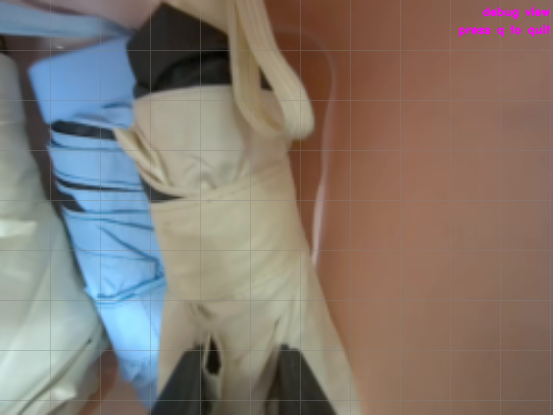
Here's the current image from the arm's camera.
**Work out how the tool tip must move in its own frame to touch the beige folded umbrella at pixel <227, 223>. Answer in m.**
0.006m to the left, 0.039m up, 0.013m forward

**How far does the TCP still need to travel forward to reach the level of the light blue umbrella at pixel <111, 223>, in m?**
0.046m

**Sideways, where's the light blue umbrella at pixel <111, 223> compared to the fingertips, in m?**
0.055m to the left

